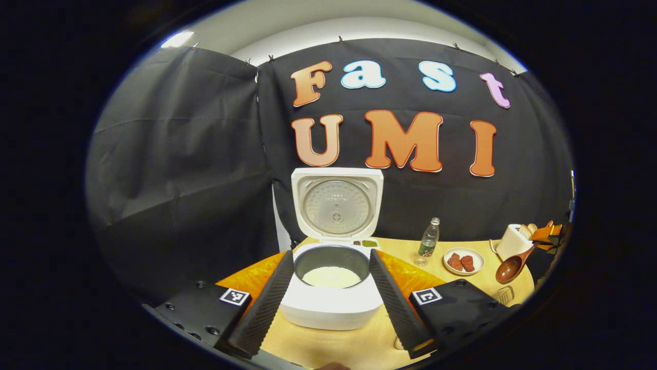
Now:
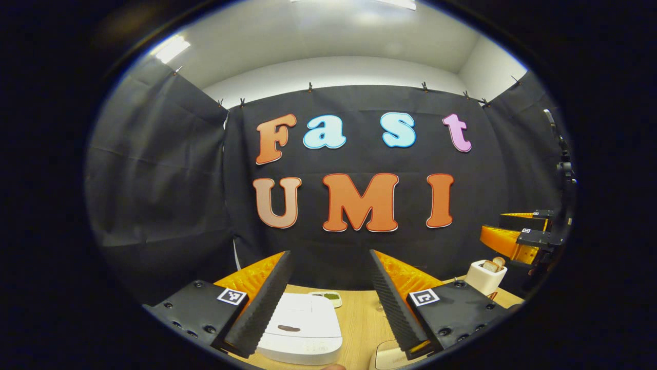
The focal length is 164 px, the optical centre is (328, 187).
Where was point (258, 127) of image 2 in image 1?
[293, 75]
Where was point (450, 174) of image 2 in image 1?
[493, 125]
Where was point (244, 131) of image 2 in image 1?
[277, 81]
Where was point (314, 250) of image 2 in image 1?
hidden
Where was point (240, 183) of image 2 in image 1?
[278, 127]
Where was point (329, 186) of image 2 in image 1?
[371, 122]
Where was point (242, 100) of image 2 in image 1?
[271, 57]
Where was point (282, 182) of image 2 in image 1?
[322, 119]
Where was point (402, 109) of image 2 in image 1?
[439, 60]
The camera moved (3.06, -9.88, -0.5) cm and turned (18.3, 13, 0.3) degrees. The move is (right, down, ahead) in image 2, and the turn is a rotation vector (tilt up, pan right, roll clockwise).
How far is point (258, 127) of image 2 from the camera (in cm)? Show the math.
Same point in image 1: (293, 75)
Lens distortion: too large to triangulate
Depth by eye ≈ 103.3 cm
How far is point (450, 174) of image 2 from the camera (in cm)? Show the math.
Same point in image 1: (493, 125)
Lens distortion: too large to triangulate
Depth by eye ≈ 68.7 cm
